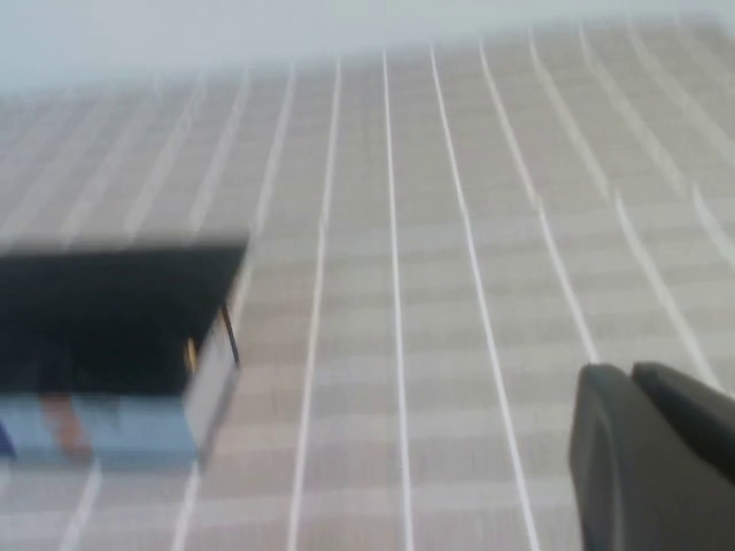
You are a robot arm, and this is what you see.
Comparing the spot at x=705, y=136 and the spot at x=597, y=57, the smaller distance from the camera belongs to the spot at x=705, y=136.
The spot at x=504, y=116 appears at a camera distance of 60.8 cm.
The image puts the spot at x=91, y=126 at a depth of 69.7 cm.
